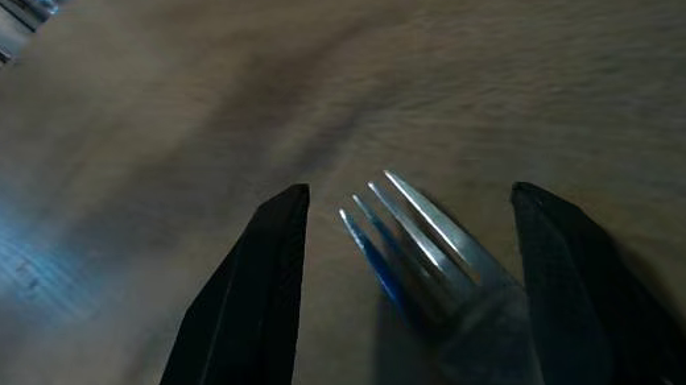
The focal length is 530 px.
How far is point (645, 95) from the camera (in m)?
0.120
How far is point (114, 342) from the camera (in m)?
0.176
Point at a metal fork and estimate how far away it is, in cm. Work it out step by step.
Location: (451, 290)
Edge pixels: (422, 338), (511, 276)
Apparent size = √((511 − 422)² + (338 − 276)²) = 108 px
Physical size ≈ 2.2 cm
Distance from the camera = focal length × physical size / apparent size = 530 × 2.2 / 108 = 10.8 cm
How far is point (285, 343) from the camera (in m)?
0.081
